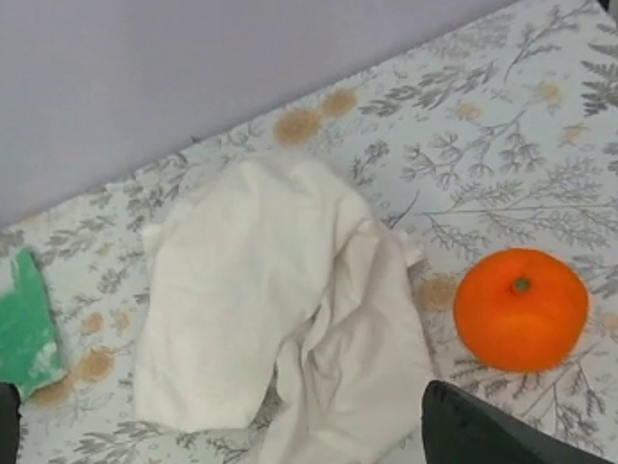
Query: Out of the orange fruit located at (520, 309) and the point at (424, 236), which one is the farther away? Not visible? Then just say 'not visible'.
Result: the point at (424, 236)
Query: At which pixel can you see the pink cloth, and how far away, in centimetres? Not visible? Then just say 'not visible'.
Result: not visible
